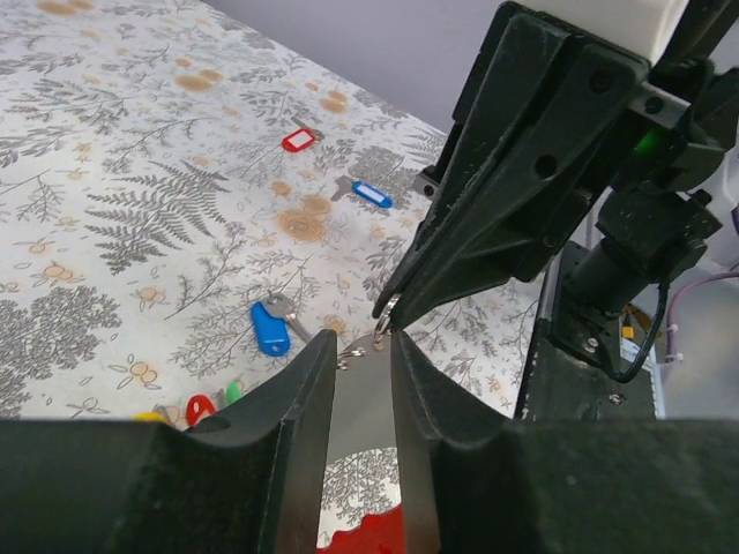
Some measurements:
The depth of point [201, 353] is 28.8 cm.
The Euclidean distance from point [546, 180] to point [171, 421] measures 22.9 cm.
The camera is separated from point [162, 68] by 53.0 cm.
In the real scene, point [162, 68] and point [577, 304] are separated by 54.4 cm, point to point.
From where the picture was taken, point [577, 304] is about 45.9 cm away.
